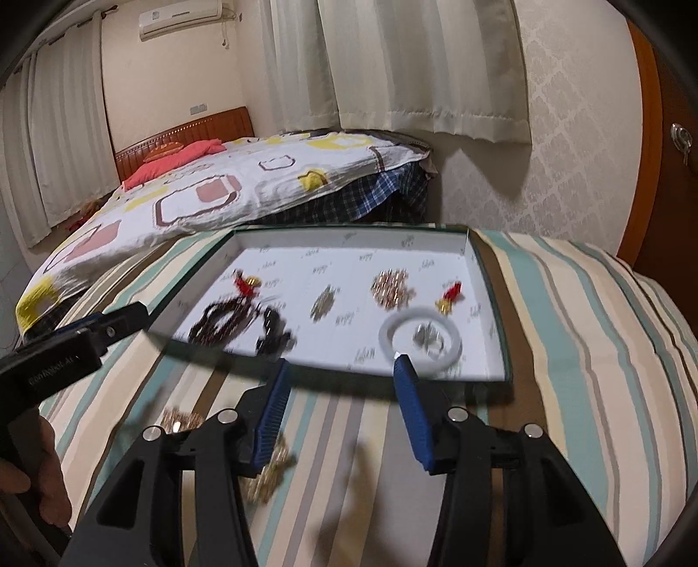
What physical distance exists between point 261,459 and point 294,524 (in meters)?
0.10

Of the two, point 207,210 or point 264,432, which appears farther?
point 207,210

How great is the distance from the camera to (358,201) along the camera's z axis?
0.81m

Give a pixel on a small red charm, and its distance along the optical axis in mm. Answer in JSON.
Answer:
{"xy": [451, 294], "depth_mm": 248}

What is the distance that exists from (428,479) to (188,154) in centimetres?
230.5

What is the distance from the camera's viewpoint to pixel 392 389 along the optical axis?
17.0cm

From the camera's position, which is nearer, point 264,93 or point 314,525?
point 314,525

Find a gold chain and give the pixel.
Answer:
[271,473]

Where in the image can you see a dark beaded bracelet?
(220, 320)

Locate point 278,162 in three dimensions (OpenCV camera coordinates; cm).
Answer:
(-19.8, -43.5, 76.2)

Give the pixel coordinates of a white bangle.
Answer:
(419, 338)

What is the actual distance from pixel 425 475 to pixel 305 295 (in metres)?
0.21

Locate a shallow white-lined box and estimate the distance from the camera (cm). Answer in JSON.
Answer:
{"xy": [490, 300], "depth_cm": 21.0}

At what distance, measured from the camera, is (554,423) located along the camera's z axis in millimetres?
135

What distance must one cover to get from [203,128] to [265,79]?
0.79m

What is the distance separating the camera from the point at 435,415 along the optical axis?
77 mm

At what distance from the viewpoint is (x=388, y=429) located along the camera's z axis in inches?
6.45

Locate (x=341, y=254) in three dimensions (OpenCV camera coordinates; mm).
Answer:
(1, -56, 339)

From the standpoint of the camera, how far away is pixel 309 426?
0.17m

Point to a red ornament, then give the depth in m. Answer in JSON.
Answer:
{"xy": [243, 285], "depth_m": 0.296}

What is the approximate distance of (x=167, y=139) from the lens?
69.67 inches

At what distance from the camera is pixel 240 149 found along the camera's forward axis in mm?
1384

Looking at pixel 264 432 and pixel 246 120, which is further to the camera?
pixel 246 120
